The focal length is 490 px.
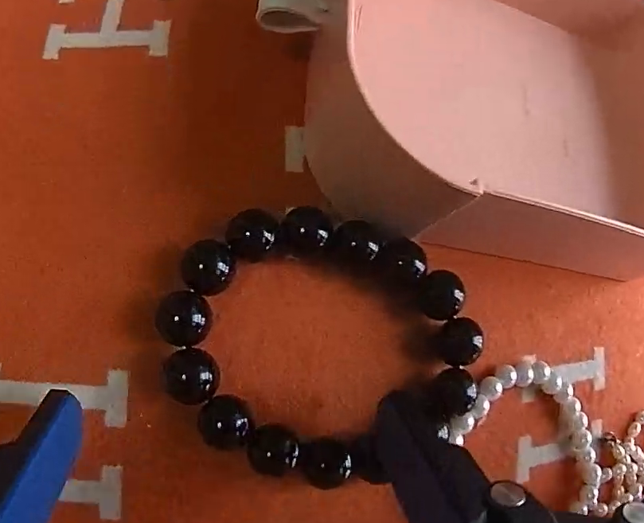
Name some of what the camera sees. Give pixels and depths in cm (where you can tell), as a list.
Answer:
- black bead bracelet (314,349)
- empty pink tray (521,95): 18.6 cm

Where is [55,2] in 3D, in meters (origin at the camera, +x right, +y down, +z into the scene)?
(-0.095, -0.099, 0.144)

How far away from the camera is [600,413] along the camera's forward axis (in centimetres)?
16.7

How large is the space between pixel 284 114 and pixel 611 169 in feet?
0.484

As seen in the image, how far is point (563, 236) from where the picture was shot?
0.140m

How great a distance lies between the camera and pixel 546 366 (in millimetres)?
156

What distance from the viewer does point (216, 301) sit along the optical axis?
0.448 feet

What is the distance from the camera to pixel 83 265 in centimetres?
12.8

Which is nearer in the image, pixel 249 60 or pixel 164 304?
pixel 164 304

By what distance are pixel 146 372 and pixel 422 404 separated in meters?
0.083

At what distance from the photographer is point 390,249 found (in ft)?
0.473

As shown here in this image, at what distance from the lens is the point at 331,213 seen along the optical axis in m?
0.153

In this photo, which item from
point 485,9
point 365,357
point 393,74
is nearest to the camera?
point 365,357

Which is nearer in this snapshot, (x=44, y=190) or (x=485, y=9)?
(x=44, y=190)

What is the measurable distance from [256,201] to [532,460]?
13.1 cm

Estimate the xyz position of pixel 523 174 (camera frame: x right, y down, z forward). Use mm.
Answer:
(78, -32, 175)

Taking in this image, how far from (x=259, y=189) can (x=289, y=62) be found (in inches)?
2.00

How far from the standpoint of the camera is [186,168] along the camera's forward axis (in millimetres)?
143
